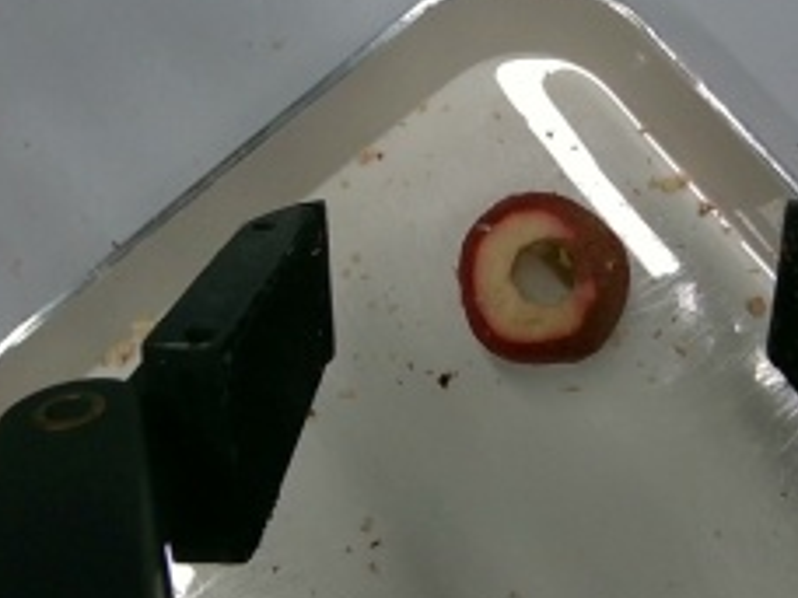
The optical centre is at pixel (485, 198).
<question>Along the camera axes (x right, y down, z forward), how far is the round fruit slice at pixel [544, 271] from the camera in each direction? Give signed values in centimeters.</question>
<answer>(1.0, 1.2, 12.6)</answer>
